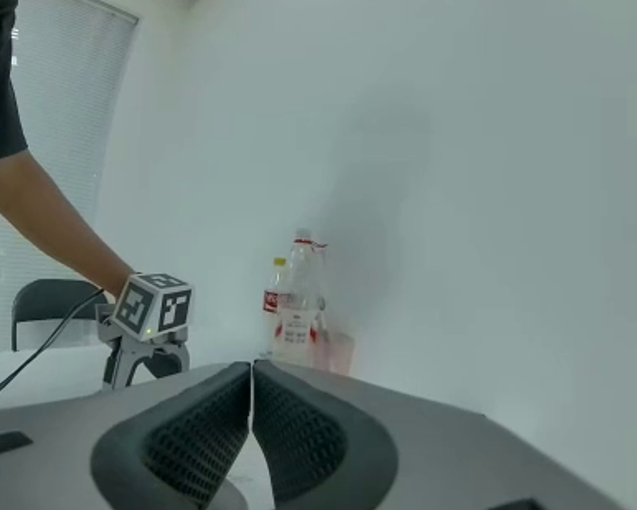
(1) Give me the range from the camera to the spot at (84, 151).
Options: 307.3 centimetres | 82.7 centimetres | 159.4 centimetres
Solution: 82.7 centimetres
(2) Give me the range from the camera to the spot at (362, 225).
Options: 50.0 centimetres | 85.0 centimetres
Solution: 50.0 centimetres
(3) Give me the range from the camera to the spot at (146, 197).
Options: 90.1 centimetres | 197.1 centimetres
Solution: 90.1 centimetres
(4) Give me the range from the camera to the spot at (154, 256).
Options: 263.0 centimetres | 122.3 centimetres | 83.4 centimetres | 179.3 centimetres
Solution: 83.4 centimetres
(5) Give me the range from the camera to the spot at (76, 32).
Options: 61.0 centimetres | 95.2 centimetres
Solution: 61.0 centimetres
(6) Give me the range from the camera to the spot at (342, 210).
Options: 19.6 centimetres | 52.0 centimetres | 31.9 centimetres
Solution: 52.0 centimetres
